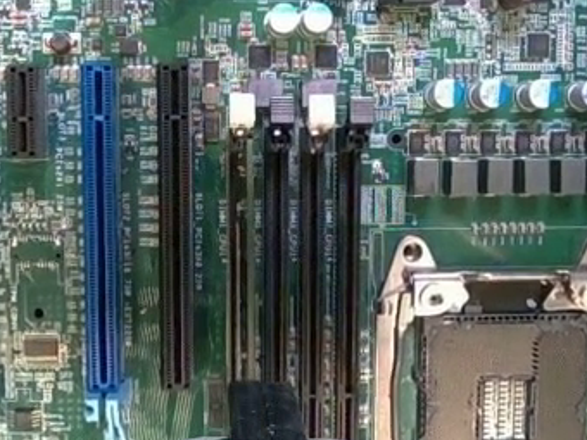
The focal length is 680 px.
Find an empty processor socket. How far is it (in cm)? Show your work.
Location: (511, 385)
Opposite edges: (419, 388), (586, 406)
Span in the image = sqrt((586 - 419)^2 + (406 - 388)^2) = 168 px
Actual span ≈ 5.1 cm
Depth = focal length * actual span / span in the image = 680 * 5.1 / 168 = 20.6 cm
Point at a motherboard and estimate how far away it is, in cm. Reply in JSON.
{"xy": [56, 309], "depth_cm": 19.8}
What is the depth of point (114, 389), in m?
0.19
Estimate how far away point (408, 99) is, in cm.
19.5
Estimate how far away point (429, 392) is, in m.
0.20
